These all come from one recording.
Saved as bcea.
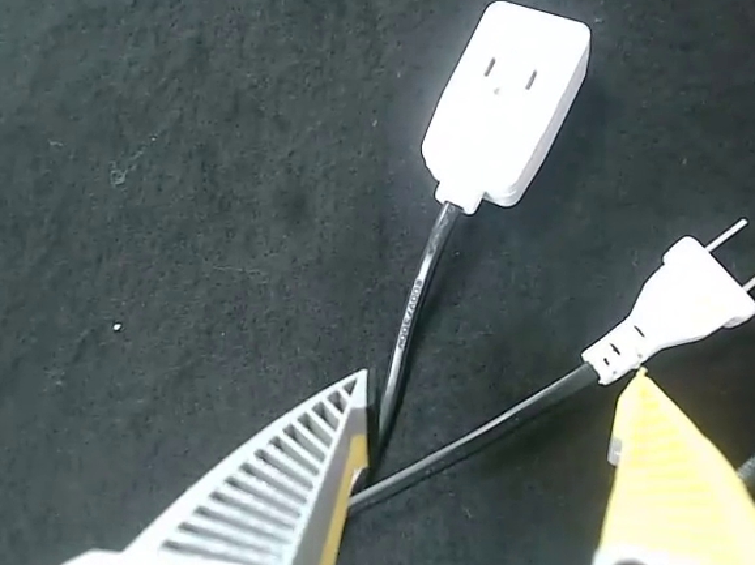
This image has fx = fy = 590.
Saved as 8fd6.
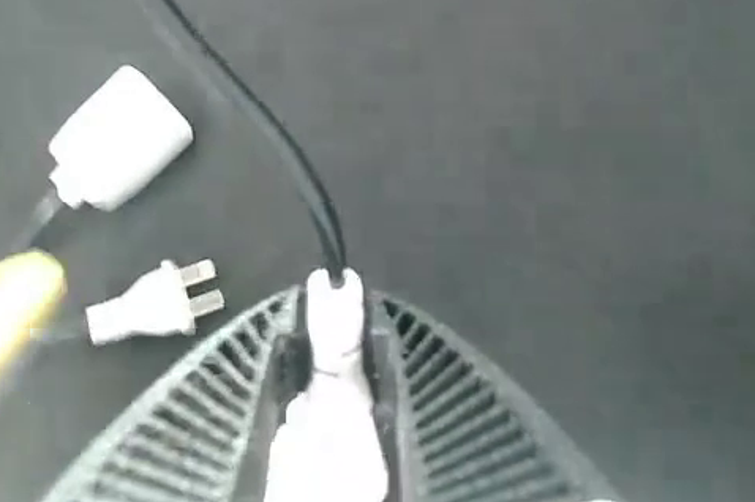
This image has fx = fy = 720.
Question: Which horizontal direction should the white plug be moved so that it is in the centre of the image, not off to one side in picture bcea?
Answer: left

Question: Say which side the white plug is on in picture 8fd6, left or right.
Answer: left

